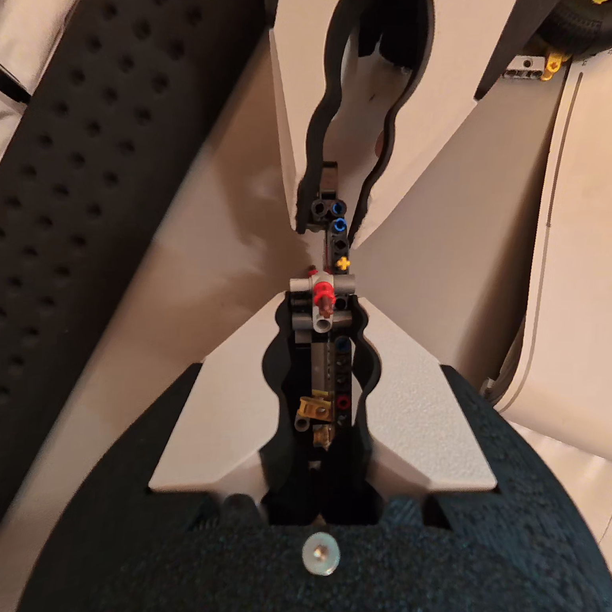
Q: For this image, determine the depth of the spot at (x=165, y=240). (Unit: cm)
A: Approximately 22.7cm.
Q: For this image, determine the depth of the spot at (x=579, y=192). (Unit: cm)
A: Approximately 19.5cm.
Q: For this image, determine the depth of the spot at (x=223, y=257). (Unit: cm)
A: Approximately 22.3cm.
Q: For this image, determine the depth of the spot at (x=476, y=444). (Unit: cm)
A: Approximately 6.6cm.
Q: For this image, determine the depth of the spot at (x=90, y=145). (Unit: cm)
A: Approximately 21.2cm.
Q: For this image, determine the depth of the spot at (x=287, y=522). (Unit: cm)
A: Approximately 15.5cm.
